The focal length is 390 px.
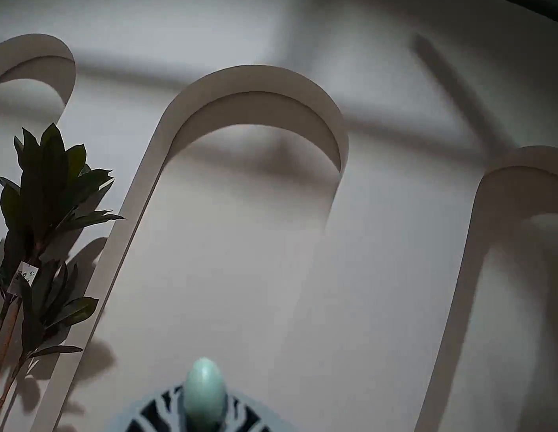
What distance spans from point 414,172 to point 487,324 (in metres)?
0.663

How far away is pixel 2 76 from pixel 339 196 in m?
2.061

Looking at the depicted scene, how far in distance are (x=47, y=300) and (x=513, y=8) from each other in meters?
2.538

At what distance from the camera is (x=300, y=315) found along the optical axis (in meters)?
1.365

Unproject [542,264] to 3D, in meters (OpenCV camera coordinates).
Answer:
(1.115, 0.180, 1.639)

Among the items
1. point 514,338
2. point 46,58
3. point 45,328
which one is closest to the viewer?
point 45,328

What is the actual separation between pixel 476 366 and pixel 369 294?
55.1cm

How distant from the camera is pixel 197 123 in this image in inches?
73.79

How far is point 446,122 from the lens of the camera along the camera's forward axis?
5.424 ft

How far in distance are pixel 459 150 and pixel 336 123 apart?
1.639 ft

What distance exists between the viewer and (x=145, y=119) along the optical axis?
65.13 inches

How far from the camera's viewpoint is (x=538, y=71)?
1.777 metres

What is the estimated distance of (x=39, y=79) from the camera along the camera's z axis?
2.005 meters

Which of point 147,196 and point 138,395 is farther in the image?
point 147,196

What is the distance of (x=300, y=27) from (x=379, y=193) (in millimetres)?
870

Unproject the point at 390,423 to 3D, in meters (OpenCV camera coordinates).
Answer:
(0.393, 0.678, 1.231)

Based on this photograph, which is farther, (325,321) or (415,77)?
(415,77)

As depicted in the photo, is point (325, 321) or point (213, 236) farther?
point (213, 236)

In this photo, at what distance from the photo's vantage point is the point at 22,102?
1.948 meters

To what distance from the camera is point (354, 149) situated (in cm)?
160.2

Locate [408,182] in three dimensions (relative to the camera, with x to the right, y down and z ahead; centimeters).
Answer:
(49.2, -13.0, 155.1)

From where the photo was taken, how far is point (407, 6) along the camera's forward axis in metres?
1.891

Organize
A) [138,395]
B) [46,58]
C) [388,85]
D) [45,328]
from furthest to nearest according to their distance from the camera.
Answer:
[46,58] → [388,85] → [138,395] → [45,328]
